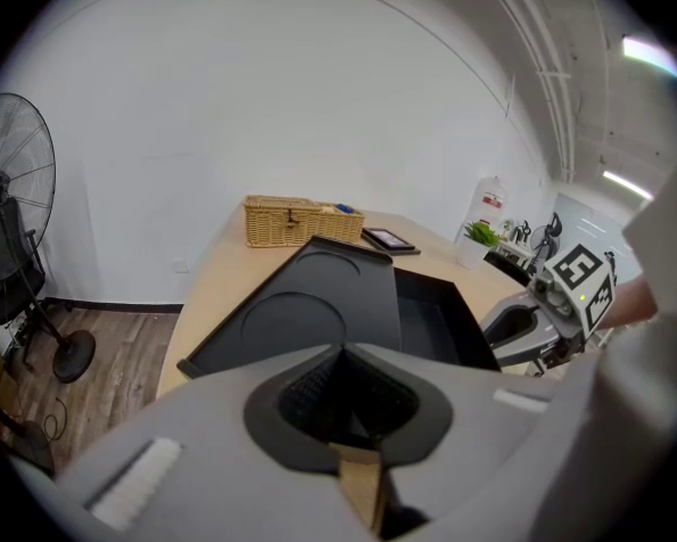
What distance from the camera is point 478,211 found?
127.6cm

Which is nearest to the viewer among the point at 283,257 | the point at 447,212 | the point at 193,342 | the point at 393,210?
the point at 193,342

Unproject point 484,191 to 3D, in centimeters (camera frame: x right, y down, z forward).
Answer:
(133.6, -70.7, 119.2)

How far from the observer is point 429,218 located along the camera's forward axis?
1.21 metres

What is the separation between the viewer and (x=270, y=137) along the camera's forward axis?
613 millimetres

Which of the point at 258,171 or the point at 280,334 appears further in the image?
the point at 258,171

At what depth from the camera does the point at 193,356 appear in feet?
0.28

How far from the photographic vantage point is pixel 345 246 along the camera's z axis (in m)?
0.27

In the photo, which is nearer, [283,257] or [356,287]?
[356,287]

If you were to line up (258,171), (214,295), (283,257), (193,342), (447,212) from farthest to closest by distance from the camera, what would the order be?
(447,212) > (258,171) > (283,257) > (214,295) > (193,342)

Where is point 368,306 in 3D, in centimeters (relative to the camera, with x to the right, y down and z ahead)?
(2.9, 3.6, 16.7)

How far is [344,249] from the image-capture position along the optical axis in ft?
0.88

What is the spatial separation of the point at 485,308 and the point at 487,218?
1.46 metres

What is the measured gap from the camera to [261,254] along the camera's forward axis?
0.35 metres

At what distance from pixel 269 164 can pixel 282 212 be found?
542 mm

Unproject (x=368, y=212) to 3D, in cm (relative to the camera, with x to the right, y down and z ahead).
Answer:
(17.3, -34.2, 95.4)

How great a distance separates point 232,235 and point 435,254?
25.46 inches

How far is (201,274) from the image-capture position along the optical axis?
24.9 centimetres

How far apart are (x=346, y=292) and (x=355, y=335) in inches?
2.20

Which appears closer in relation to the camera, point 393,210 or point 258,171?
point 258,171

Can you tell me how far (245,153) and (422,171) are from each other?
3.462 ft

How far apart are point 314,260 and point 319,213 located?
198mm

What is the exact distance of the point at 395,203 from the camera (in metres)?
1.04
